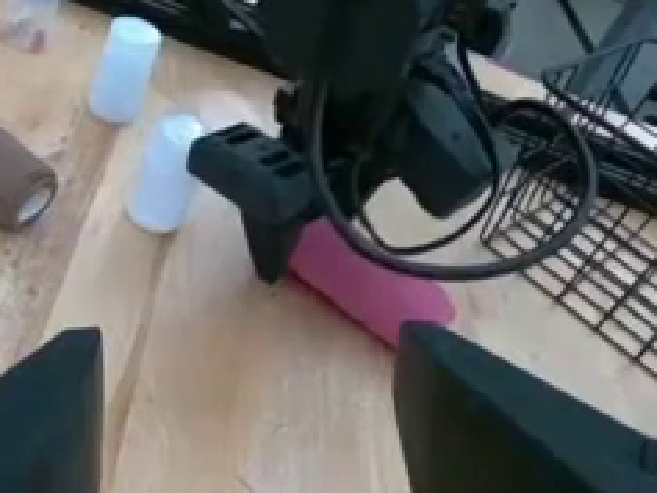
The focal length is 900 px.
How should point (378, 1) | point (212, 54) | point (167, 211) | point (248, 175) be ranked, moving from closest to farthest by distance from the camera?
point (378, 1) < point (248, 175) < point (167, 211) < point (212, 54)

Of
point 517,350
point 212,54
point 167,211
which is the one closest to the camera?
point 167,211

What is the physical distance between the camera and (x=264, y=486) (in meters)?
0.392

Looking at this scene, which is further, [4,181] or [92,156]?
[92,156]

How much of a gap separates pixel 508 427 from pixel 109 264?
390 mm

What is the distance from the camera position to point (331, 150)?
42.7cm

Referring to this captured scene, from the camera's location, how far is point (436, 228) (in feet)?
2.024

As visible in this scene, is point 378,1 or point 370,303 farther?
point 370,303

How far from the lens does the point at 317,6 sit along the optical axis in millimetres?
345

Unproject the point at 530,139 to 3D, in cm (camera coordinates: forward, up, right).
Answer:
(74.8, 8.5, 15.5)

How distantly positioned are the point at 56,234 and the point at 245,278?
0.345 feet

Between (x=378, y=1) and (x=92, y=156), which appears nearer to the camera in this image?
(x=378, y=1)

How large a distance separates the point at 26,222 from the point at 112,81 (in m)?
0.129

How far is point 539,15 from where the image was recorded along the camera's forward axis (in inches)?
147.53

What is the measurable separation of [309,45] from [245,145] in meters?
0.070

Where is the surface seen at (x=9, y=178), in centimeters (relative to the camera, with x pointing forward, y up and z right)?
(42.3, 3.3, -15.8)

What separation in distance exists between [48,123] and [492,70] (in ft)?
1.525

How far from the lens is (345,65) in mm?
356

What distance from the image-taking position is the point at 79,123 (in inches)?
21.00

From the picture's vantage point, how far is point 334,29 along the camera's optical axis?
0.346 metres

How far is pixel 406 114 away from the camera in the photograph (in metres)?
0.419

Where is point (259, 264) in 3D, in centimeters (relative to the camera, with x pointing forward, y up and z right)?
(48.6, -1.0, -3.9)

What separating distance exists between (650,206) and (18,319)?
21.30 inches
